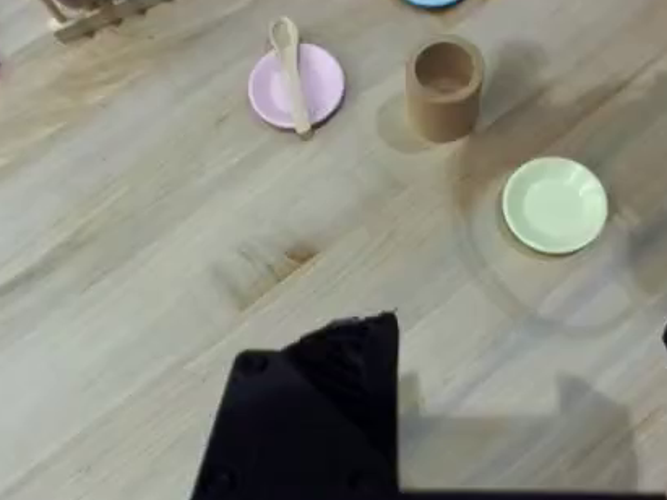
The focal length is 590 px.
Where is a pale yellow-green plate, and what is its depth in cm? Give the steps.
Location: (554, 203)
Edge pixels: (500, 205), (607, 205)
Apparent size = 607 − 500 = 107 px
True size ≈ 8.2 cm
Distance from the camera = focal length × true size / apparent size = 590 × 8.2 / 107 = 45.2 cm
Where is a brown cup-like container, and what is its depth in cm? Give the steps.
Location: (443, 90)
Edge pixels: (444, 36), (444, 142)
Apparent size = 142 − 36 = 106 px
True size ≈ 7.7 cm
Distance from the camera = focal length × true size / apparent size = 590 × 7.7 / 106 = 42.9 cm
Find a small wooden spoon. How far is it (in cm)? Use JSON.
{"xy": [294, 81], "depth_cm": 48.9}
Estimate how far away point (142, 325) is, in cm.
44.9
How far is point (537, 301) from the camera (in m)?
0.445
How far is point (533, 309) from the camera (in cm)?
44.3
